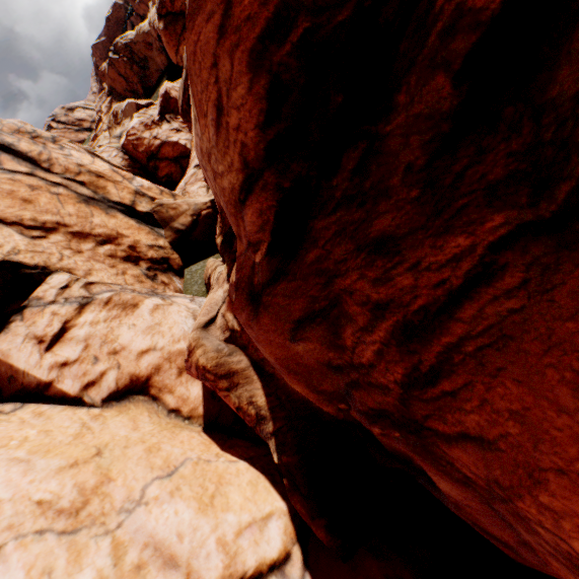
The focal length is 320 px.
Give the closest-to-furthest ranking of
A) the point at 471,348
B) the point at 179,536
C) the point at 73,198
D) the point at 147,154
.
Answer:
the point at 471,348 < the point at 179,536 < the point at 73,198 < the point at 147,154

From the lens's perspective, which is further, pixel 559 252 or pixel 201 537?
pixel 201 537

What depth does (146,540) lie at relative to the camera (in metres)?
6.51

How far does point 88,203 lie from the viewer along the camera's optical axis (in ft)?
57.7

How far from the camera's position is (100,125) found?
7929cm

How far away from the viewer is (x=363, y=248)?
391 cm

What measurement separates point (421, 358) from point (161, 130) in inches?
1378

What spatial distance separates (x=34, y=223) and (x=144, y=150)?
19.4 m

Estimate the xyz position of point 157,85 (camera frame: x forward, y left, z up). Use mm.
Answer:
(70944, 28532, 44376)

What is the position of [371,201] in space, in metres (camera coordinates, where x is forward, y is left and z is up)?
(4.01, -1.03, 1.11)

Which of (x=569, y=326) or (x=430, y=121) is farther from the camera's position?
(x=430, y=121)

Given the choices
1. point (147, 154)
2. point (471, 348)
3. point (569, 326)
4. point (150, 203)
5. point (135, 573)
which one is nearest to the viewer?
point (569, 326)

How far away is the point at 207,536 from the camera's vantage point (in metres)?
6.52

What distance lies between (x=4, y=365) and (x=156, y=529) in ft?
28.4

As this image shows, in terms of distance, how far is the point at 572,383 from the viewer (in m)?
2.38

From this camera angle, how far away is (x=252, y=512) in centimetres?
691

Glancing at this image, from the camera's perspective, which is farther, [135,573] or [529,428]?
[135,573]

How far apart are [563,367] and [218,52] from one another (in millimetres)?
4389

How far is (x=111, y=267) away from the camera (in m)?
16.0

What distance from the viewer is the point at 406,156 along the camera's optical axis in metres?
3.47

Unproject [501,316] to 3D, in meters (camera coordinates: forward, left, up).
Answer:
(2.92, -1.95, -0.25)

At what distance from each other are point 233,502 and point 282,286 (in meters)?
5.23

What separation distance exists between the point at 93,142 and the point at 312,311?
93.6 meters
